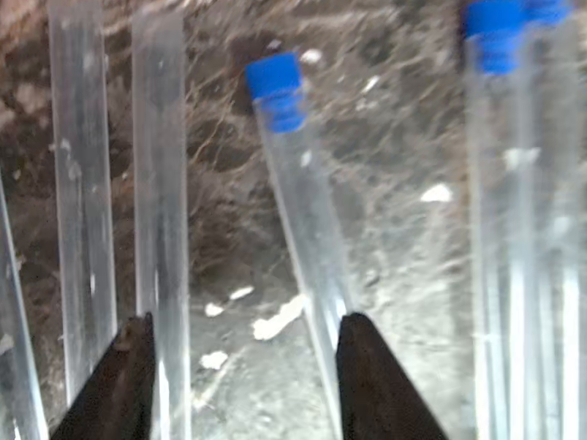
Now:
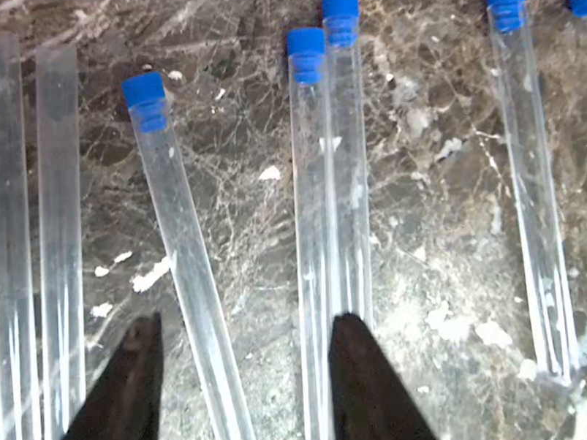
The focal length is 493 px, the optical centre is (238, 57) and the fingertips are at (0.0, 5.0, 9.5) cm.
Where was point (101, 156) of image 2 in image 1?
[214, 159]
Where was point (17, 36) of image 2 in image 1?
out of view
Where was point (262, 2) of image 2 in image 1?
out of view
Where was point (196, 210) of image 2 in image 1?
[339, 237]
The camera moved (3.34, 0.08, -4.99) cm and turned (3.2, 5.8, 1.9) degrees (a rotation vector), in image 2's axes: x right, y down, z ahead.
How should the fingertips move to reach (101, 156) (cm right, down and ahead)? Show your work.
In image 1: (214, 159)
Lens distortion: small
With the camera's turn undone = (214, 159) rotated by (-3.2, -5.8, -1.9) degrees = (167, 191)
Parallax in x = 167 - 101 = 66 px
Pixels from centre = 167 - 238 = -71 px
Depth = (focal length * move right - pixels from centre * move ahead) / parallax = (493 * 3.34 - (-71) * (-4.99)) / 66 = (1646.62 - 354.29) / 66 = 1292.33 / 66 = 19.6 cm
Right of the camera: about -5.4 cm
Down from the camera: about 3.7 cm
From the fingertips = (right, down, depth) - fingertips = (-5.4, 3.7, 19.6) - (0.0, 5.0, 9.5) = (-5.4, -1.3, 10.1) cm
Is that point where the fingertips would close? no
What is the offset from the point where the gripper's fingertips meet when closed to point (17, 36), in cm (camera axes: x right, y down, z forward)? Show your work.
In image 1: out of view, so can't triangulate
Depth: about 19.9 cm
Right of the camera = (x - centre x) * depth / focal length = (17 - 238) * 19.9 / 493 = -8.9 cm
Down from the camera = (y - centre y) * depth / focal length = (36 - 57) * 19.9 / 493 = -0.8 cm
From the fingertips = (right, down, depth) - fingertips = (-8.9, -0.8, 19.9) - (0.0, 5.0, 9.5) = (-8.9, -5.8, 10.4) cm
Is that point where the fingertips would close? no
